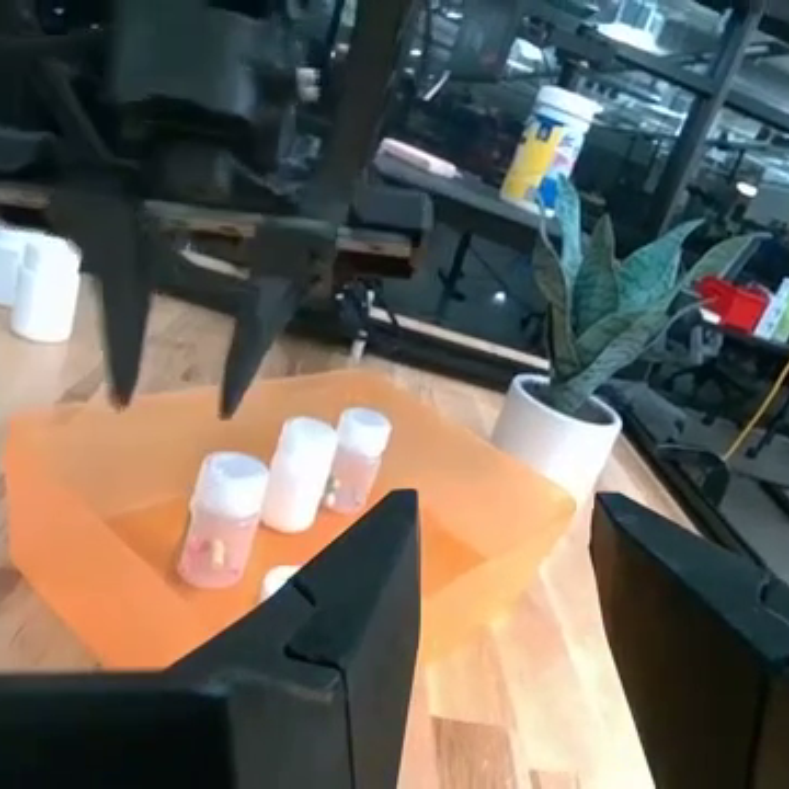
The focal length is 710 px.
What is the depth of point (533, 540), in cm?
38.1
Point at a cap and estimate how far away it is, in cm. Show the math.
Position in the image: (229, 494)
Opposite edges: (198, 476), (264, 493)
Size in pixels = √((264 − 198)² + (493 − 476)²) = 68 px
Real size ≈ 3.1 cm
Distance = focal length × real size / size in pixels = 710 × 3.1 / 68 = 32.4 cm
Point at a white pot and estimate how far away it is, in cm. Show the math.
Position in the image: (559, 446)
Opposite edges: (502, 411), (605, 460)
Size in pixels = √((605 − 502)² + (460 − 411)²) = 114 px
Real size ≈ 9.0 cm
Distance = focal length × real size / size in pixels = 710 × 9.0 / 114 = 56.1 cm
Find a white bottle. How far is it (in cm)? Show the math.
Position in the image: (301, 461)
Opposite edges: (284, 530), (313, 420)
Size in pixels = √((313 − 284)² + (530 − 420)²) = 114 px
Real size ≈ 6.6 cm
Distance = focal length × real size / size in pixels = 710 × 6.6 / 114 = 41.1 cm
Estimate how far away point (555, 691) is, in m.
0.37
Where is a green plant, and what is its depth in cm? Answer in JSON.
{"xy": [608, 294], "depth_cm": 54.5}
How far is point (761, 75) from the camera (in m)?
3.38
